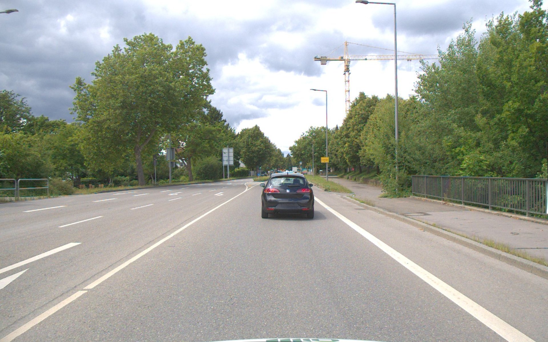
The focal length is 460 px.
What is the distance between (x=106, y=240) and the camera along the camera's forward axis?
409 inches

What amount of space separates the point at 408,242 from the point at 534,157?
1004cm

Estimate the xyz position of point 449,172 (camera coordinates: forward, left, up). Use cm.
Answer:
(2145, -798, -19)

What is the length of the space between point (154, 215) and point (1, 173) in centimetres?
1800

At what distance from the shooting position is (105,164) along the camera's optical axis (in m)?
48.9

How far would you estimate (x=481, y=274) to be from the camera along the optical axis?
6911mm

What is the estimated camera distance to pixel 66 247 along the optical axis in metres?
9.28

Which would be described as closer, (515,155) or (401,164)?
(515,155)

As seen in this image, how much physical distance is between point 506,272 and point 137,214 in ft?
42.0

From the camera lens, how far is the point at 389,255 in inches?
332

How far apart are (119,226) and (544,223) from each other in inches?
439

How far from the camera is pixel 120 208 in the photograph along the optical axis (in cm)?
1946

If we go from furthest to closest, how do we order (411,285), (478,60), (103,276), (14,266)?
(478,60), (14,266), (103,276), (411,285)

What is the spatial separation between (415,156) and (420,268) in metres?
16.2

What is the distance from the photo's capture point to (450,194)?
18267mm

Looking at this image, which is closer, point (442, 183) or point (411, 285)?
point (411, 285)

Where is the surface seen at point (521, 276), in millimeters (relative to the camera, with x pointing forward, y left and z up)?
(6712, -3540, -1511)

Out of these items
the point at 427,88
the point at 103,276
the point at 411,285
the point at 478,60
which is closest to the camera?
the point at 411,285

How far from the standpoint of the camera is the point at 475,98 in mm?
20171

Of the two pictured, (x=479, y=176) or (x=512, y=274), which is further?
(x=479, y=176)

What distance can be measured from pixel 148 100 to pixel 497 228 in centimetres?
3564

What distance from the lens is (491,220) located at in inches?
495

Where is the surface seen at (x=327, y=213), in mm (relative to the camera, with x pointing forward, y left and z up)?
(17101, -1833, -1614)
